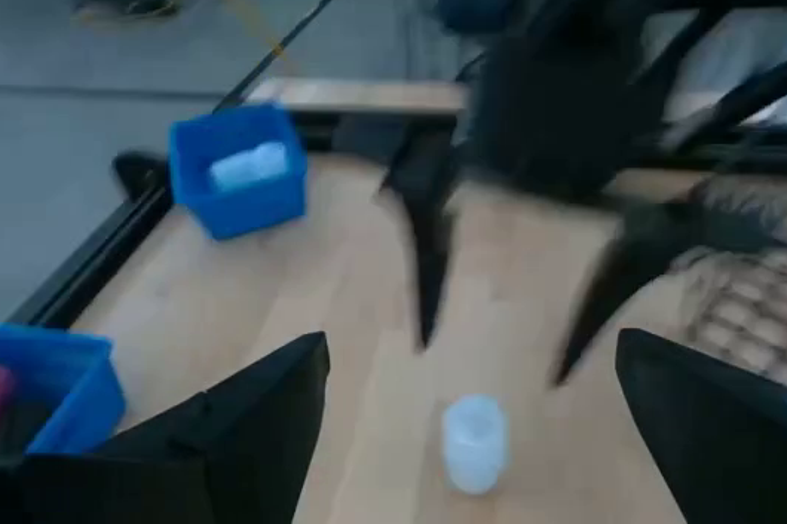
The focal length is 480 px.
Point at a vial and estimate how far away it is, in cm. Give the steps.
Pixel: (471, 441)
Edges: (443, 444), (508, 444)
Size in the image = 508 − 443 = 65 px
Physical size ≈ 3.4 cm
Distance from the camera = focal length × physical size ÷ size in the image = 480 × 3.4 ÷ 65 = 25.1 cm
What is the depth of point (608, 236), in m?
0.42
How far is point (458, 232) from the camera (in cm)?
44.0
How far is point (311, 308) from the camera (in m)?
0.38
